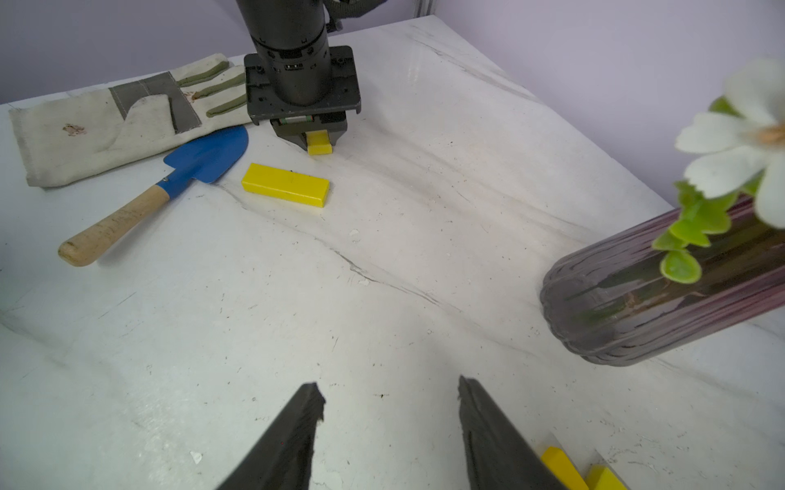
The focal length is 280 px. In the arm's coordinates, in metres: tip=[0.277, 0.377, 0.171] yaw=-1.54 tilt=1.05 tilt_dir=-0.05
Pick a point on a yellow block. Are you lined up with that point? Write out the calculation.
Yellow block: at (268, 181)
Going straight down, the gripper lands at: (362, 420)
Gap right in the image ≈ -0.120 m
Gap up in the image ≈ 0.214 m
Image right, in the arm's axes = (cos(yaw), sin(yaw)) = (cos(-1.54), sin(-1.54)) = (0.031, -1.000)
Image up, in the arm's axes = (-sin(yaw), cos(yaw)) = (1.000, 0.031)
Move = gap right * image right + gap up * image up = -0.120 * (0.031, -1.000) + 0.214 * (1.000, 0.031) = (0.210, 0.127) m
Goal = tip + move = (0.277, 0.377) + (0.210, 0.127) = (0.487, 0.504) m
Distance to move = sqrt(0.210^2 + 0.127^2) = 0.245 m
Lined up (within 0.02 m)? 0.245 >= 0.02, so no
